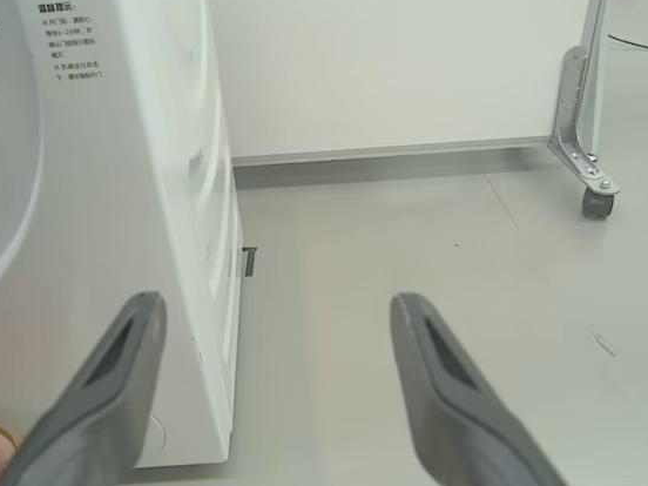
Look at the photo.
Input: Checking: how far is the spot at 207,173 from my camera right now?
Output: 61.9 cm
Input: Which one is more distant from the lens: the spot at 243,142 or the spot at 163,169?
Output: the spot at 243,142
Input: Which is the more faraway one, the spot at 47,230 or the spot at 277,336?
Output: the spot at 277,336
Input: Is the spot at 136,260 nearer to the camera than the spot at 207,283, or the other way round?
Output: the spot at 136,260
